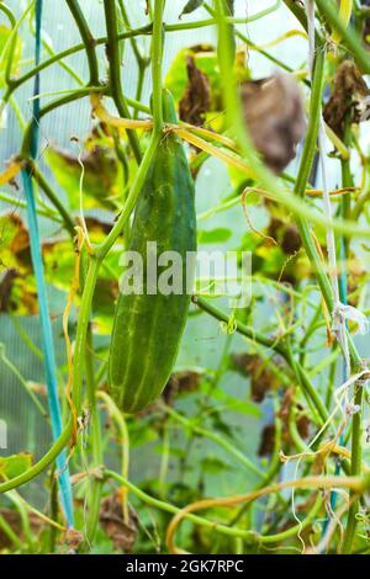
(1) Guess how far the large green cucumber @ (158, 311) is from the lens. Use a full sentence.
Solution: The depth of the large green cucumber @ (158, 311) is 82.4cm.
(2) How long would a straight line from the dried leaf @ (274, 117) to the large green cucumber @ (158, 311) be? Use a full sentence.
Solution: The distance from the dried leaf @ (274, 117) to the large green cucumber @ (158, 311) is 18.6cm.
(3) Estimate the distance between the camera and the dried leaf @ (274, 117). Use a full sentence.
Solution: The range from the camera to the dried leaf @ (274, 117) is 69.3cm.
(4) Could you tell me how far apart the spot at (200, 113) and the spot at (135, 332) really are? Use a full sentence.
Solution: distance from the spot at (200, 113) to the spot at (135, 332) is roughly 38.8cm
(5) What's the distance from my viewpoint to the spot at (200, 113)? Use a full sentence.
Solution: From the viewpoint of this photo, the spot at (200, 113) is 115.5cm away.
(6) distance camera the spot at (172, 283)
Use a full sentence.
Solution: In this image, the depth of the spot at (172, 283) is roughly 82.1cm.
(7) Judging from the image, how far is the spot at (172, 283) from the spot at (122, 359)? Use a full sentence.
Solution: Measured point to point, the spot at (172, 283) and the spot at (122, 359) are 6.3cm apart.
